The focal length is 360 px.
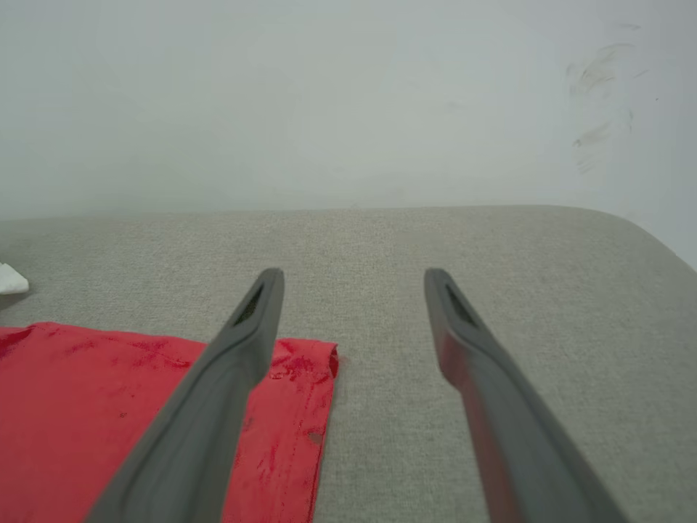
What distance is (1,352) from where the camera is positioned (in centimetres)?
23.4

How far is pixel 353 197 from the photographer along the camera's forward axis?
0.577 metres

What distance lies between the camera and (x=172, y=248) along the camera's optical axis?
348 millimetres

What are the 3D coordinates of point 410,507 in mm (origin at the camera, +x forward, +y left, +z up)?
(167, -29, -117)

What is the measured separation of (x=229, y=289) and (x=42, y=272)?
0.191 metres

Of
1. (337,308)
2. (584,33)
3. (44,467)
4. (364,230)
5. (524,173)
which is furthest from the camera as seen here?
(524,173)

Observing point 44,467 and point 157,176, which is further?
point 157,176

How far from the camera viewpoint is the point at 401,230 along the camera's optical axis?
36.1cm

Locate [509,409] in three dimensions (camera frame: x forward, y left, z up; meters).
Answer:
(0.066, -0.030, -0.027)

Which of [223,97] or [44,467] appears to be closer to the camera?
[44,467]

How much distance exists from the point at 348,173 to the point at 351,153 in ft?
0.106

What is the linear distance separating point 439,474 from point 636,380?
0.143 m

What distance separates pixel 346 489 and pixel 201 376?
0.452 feet

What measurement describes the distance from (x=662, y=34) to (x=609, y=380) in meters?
0.488

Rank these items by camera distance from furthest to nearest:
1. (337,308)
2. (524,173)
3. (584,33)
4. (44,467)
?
1. (524,173)
2. (584,33)
3. (337,308)
4. (44,467)

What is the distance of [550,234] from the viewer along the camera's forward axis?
351 mm

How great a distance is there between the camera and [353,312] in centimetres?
26.4

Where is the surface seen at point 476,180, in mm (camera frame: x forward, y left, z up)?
(553, -201, 128)

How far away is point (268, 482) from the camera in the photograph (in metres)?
0.171

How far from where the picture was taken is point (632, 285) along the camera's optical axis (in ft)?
0.941

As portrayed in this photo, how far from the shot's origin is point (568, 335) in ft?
0.799

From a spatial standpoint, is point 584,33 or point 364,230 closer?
point 364,230

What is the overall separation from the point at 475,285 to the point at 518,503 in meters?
0.245
